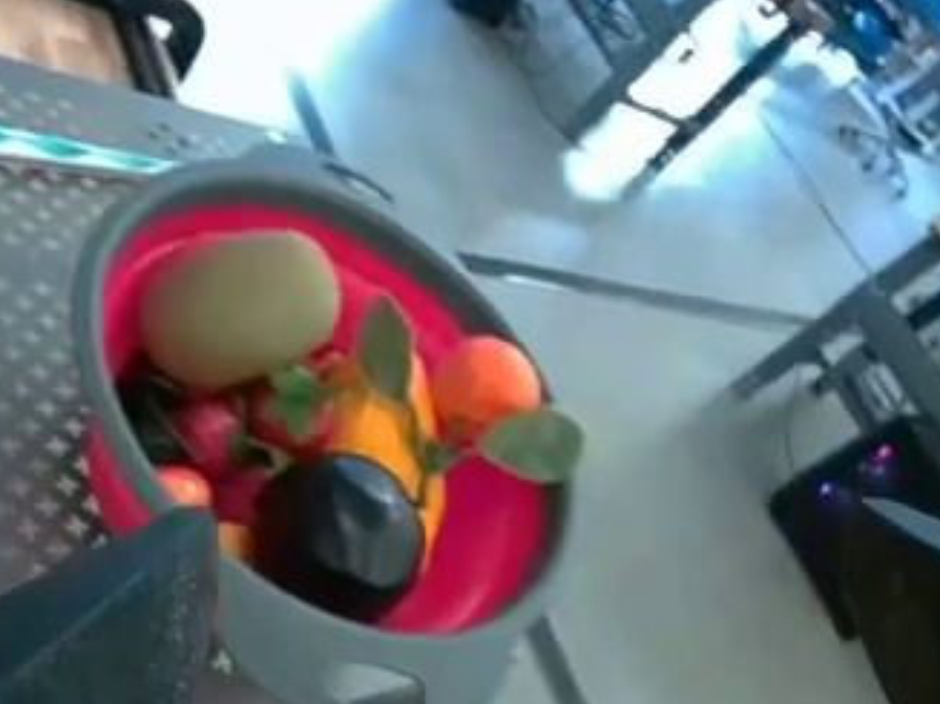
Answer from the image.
- Image-frame vertical shift to point the gripper at the bowl at pixel (524, 558): down
- TCP to the bowl at pixel (524, 558) along tool axis: 20.7 cm
